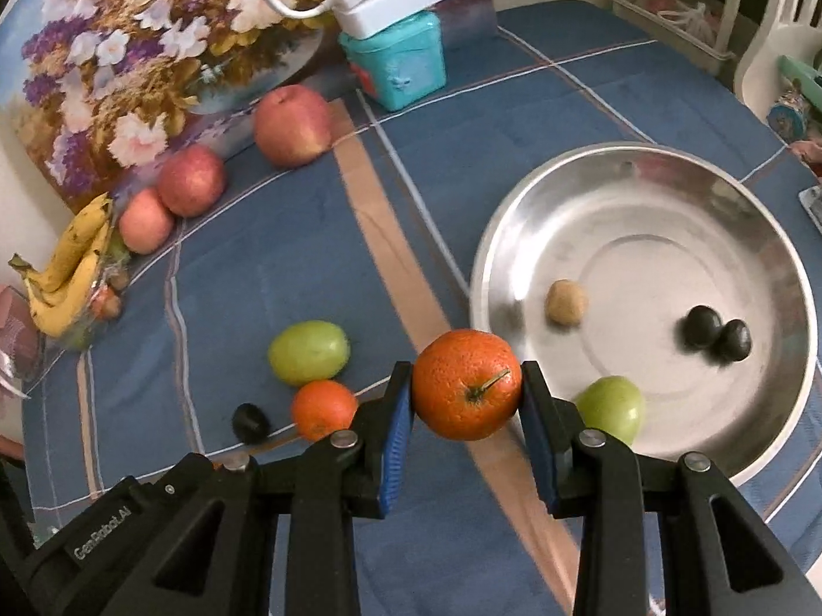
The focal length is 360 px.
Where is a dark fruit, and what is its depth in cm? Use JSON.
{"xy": [250, 423], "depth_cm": 18.7}
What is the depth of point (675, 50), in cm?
33.9
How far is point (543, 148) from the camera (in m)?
0.27
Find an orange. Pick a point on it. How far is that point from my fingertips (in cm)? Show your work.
Where the fingertips would meet: at (465, 378), depth ≈ 12.9 cm
Orange: at (468, 383), depth ≈ 10.3 cm
Forward = object depth − fingertip depth = 10.3 − 12.9 = -2.6 cm
Right of the fingertips ≈ 0.0 cm
Down from the fingertips ≈ -0.6 cm
Distance = √(forward² + right² + down²) = √((-2.6)² + 0.0² + (-0.6)²) = 2.7 cm
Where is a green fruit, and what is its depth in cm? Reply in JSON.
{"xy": [308, 351], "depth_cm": 19.1}
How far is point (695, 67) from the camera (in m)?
0.32
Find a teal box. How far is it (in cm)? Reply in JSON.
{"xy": [397, 59], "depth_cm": 27.0}
